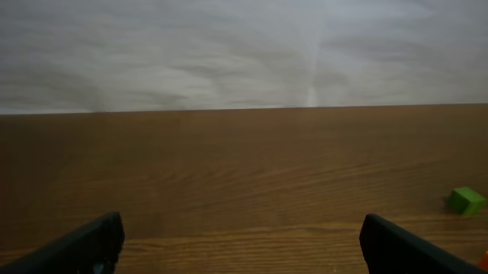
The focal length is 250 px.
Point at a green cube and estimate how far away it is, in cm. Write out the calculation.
Position in the image: (465, 199)
Endpoints: (458, 214), (472, 189)
Span in the image = √((472 - 458)² + (214 - 189)²) = 29 px
Real span ≈ 4.0 cm
Distance from the camera = focal length × real span / span in the image = 250 × 4.0 / 29 = 34.5 cm
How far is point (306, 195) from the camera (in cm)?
36.7
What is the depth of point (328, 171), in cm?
42.0
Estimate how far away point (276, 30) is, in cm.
57.4
